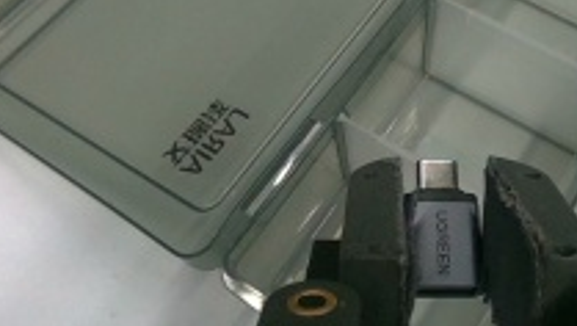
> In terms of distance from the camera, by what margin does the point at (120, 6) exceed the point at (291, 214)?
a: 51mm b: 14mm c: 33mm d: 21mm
a: 51mm
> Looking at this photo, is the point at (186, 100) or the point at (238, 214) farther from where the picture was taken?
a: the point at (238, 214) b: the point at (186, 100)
b: the point at (186, 100)
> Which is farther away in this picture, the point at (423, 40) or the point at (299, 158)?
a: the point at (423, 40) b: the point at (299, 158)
a: the point at (423, 40)
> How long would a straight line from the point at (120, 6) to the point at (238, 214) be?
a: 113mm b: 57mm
a: 113mm
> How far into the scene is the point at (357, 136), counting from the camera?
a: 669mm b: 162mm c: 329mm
b: 162mm
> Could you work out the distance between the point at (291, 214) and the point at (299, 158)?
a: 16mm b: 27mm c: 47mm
b: 27mm
